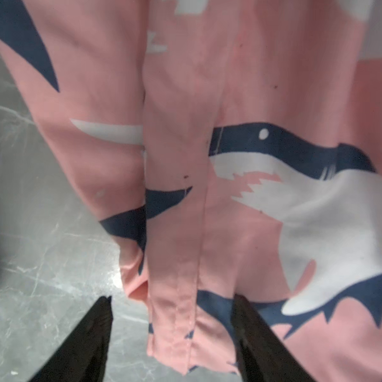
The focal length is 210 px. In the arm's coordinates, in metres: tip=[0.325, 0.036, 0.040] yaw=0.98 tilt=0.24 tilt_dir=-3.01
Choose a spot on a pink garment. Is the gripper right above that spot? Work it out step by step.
Pink garment: pixel (181, 165)
Where the gripper would land: (166, 307)
Offset right in the image ≈ 0.005 m
Offset up in the image ≈ 0.059 m
Image right, in the arm's axes = (cos(yaw), sin(yaw)) = (cos(0.98), sin(0.98)) = (0.557, 0.830)
Image up, in the arm's axes = (-sin(yaw), cos(yaw)) = (-0.830, 0.557)
Move = offset right * image right + offset up * image up = 0.005 * (0.557, 0.830) + 0.059 * (-0.830, 0.557) = (-0.046, 0.037) m
Target = tip + move = (0.325, 0.036) + (-0.046, 0.037) = (0.279, 0.073) m
Length of the move = sqrt((-0.046)^2 + 0.037^2) = 0.059 m
Lined up (within 0.02 m)? 0.059 >= 0.02, so no
